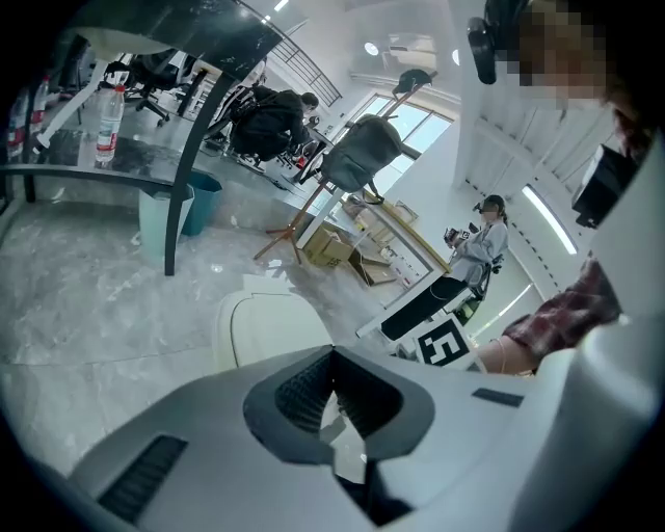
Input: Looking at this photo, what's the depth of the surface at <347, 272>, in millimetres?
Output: 1865 mm or so.
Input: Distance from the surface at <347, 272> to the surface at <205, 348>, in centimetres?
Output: Best guess: 158.9 cm.
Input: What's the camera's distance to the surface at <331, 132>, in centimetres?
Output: Estimated at 473.1 cm.
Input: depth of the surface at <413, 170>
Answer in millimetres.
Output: Maybe 3424 mm.
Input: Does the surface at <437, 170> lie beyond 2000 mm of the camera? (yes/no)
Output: yes
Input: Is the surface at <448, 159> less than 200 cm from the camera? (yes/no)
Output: no
